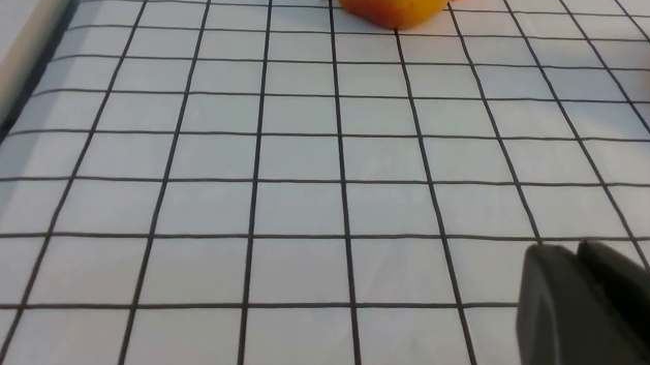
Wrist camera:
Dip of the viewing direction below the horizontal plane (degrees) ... 44
